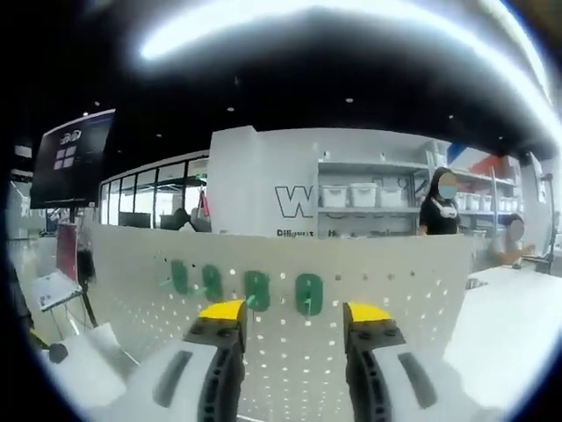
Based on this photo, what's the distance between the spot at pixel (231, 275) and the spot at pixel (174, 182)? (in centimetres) approximately 454.2cm
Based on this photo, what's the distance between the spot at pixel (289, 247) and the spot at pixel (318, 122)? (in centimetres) approximately 289.8cm
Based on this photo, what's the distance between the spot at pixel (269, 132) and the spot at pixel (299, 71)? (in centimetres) approximately 129.6cm
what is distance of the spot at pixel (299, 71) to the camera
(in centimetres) approximately 161.4cm
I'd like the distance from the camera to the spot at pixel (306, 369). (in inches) approximately 6.5in
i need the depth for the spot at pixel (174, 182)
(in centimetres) approximately 371.5cm
